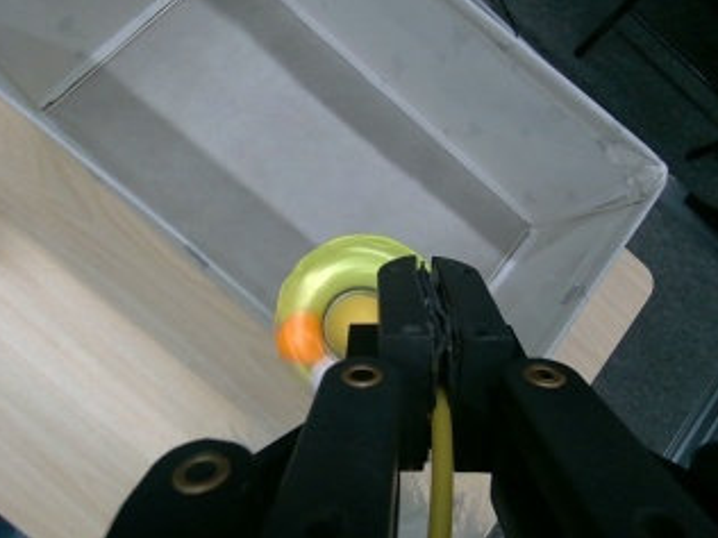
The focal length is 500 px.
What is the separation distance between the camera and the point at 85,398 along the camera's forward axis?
462 mm

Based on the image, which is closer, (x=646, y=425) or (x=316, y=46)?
(x=316, y=46)

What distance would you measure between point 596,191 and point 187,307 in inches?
15.51

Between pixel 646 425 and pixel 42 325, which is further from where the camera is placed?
pixel 646 425

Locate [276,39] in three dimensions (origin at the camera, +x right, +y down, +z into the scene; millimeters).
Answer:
(-88, -246, 530)

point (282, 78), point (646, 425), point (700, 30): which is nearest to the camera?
point (282, 78)

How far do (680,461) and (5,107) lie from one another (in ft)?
4.999

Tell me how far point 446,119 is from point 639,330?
1.024 m

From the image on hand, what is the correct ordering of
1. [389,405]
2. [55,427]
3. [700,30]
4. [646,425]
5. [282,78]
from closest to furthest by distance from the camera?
[389,405] < [55,427] < [282,78] < [646,425] < [700,30]

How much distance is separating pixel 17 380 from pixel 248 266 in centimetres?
22.8

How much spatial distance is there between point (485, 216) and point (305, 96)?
0.760 ft

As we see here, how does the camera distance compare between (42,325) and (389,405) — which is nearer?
(389,405)

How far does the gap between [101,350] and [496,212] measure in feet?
1.378

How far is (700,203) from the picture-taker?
1.276m

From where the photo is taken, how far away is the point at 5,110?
0.489m

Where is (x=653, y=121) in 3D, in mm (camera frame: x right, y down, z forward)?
(828, -416, 1342)

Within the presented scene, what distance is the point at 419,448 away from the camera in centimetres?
8.5

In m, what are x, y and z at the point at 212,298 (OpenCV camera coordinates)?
(-0.142, 0.029, 0.490)

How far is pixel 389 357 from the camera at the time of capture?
8.4 cm

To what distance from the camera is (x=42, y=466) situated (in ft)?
1.475

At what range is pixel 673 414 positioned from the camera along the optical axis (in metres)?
1.235

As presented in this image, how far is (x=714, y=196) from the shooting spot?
1.334 m

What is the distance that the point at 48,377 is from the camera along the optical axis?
0.461 metres
